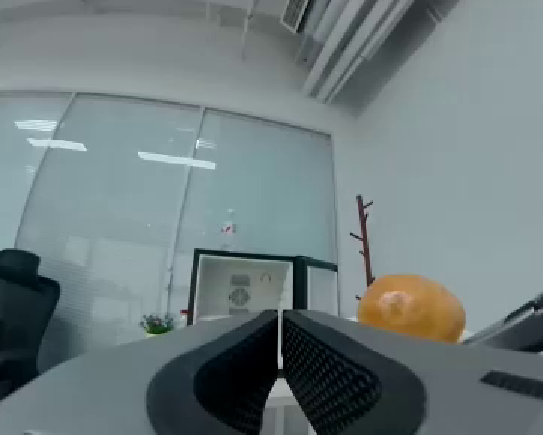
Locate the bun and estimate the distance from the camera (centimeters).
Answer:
[411, 307], 15.4 centimeters

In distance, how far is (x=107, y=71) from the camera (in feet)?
4.76

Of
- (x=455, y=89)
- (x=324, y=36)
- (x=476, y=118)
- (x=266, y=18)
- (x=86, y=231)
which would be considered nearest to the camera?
(x=476, y=118)

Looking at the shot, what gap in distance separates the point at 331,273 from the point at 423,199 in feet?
2.27

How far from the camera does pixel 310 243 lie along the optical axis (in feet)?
4.96

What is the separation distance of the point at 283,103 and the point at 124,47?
1588 mm

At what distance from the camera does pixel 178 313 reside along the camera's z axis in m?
1.21

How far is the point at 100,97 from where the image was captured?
1391 mm

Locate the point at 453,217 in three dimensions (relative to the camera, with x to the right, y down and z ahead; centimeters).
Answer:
(91.9, 1.5, 96.3)

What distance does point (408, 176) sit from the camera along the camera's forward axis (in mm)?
1284

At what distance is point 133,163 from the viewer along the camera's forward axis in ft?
4.43

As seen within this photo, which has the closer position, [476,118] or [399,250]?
[476,118]

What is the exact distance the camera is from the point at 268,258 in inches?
35.26

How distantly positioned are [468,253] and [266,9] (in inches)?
92.87

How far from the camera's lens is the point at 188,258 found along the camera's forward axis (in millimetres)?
1306

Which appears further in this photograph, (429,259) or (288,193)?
(288,193)

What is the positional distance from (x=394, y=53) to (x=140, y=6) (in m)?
2.53

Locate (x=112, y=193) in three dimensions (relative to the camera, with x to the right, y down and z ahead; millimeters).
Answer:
(-1015, -139, 1274)
